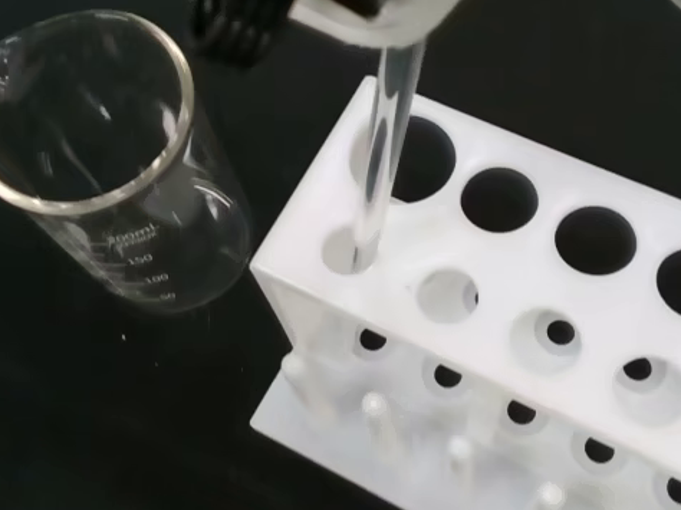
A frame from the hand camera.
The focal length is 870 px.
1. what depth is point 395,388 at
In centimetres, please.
31.0 centimetres
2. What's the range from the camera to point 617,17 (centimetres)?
36.5 centimetres
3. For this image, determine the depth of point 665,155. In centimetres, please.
33.8 centimetres
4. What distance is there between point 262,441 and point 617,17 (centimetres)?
22.4 centimetres
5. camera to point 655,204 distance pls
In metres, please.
0.239 metres
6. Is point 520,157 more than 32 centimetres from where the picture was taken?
no
